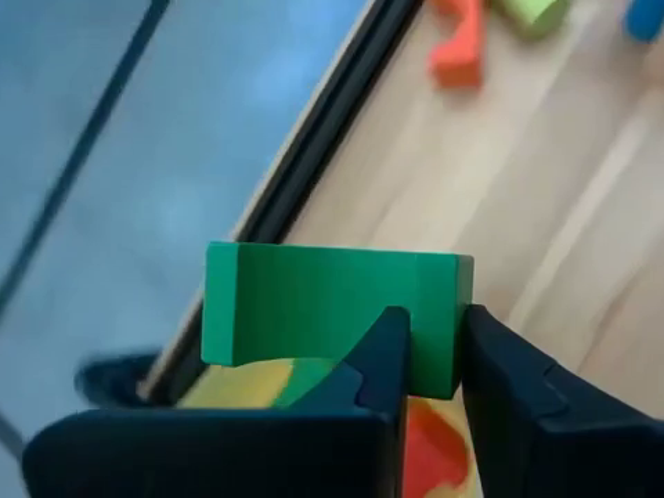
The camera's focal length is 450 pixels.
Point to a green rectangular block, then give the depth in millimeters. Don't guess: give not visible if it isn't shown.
(328, 311), 112 millimeters
